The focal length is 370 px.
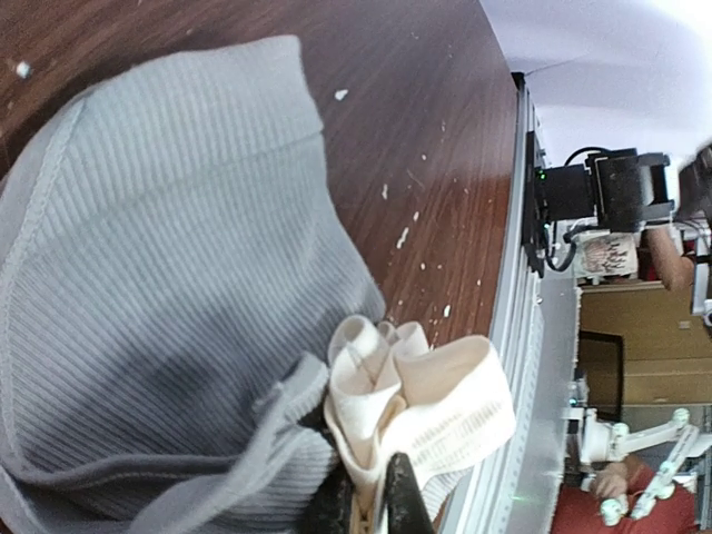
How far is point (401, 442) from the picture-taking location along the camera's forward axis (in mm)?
90

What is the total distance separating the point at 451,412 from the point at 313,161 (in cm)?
8.6

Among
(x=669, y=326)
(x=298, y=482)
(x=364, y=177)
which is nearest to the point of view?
(x=298, y=482)

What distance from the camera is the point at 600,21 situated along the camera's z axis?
369mm

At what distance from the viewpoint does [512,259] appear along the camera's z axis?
30.9 centimetres

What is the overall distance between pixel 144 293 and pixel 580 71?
0.623 m

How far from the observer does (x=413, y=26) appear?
19.0 cm

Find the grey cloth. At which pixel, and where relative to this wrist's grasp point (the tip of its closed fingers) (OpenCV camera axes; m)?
(167,277), offset (-0.045, -0.052, -0.019)

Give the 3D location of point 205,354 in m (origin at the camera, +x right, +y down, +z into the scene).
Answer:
(-0.038, 0.018, 0.082)

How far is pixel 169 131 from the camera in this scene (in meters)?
0.070

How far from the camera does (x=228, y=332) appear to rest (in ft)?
0.287

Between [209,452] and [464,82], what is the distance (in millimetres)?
281

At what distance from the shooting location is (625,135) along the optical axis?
1.664 feet

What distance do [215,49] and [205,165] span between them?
38mm

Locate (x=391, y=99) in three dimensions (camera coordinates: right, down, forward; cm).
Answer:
(1.1, -8.3, 16.0)

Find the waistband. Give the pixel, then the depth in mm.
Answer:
(445, 407), 95 mm

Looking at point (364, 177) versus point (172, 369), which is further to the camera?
point (364, 177)

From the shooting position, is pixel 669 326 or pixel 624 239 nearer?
pixel 624 239

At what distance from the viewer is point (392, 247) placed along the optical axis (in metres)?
0.152
